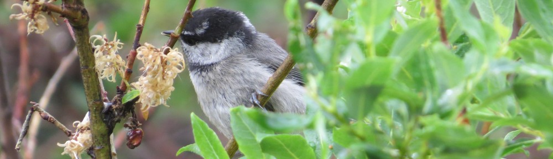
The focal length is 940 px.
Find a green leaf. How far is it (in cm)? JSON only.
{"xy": [279, 120], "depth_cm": 28.5}
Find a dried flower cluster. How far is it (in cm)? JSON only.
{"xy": [157, 74], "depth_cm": 37.8}
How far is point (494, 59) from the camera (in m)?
0.28
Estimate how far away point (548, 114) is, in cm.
29.3
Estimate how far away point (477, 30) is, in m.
0.29
